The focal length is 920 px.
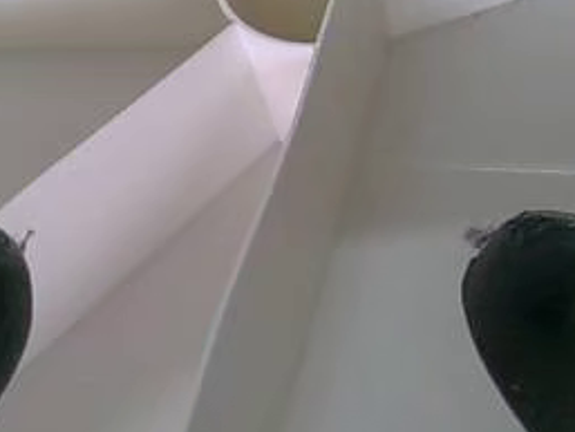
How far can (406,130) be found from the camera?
0.575ft

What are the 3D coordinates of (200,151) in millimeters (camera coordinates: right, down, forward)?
(-17, -13, 176)

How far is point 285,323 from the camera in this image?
146 millimetres

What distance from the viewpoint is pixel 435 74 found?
183mm

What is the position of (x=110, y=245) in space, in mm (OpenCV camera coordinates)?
(-32, 5, 164)

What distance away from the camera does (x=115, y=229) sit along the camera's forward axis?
165mm

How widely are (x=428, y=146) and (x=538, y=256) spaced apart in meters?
0.081

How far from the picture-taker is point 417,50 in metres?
0.188

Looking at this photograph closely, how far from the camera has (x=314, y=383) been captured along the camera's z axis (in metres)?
0.141

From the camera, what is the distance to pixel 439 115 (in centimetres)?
17.6

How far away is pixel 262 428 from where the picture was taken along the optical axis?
0.135m

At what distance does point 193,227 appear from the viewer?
17.3 cm

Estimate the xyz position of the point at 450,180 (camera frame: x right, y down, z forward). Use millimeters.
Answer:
(28, -6, 164)
